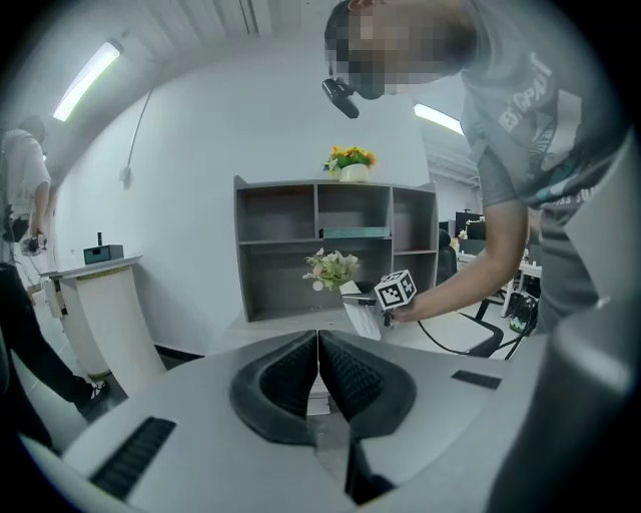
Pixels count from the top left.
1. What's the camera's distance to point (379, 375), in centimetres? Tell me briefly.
Roughly 5.4 centimeters from the viewpoint.
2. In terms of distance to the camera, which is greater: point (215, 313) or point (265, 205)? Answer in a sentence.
It's point (215, 313).
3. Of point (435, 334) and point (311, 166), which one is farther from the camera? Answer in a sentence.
That would be point (311, 166).
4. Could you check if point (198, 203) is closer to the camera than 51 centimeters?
no
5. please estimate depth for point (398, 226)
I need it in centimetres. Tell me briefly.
About 72.5 centimeters.
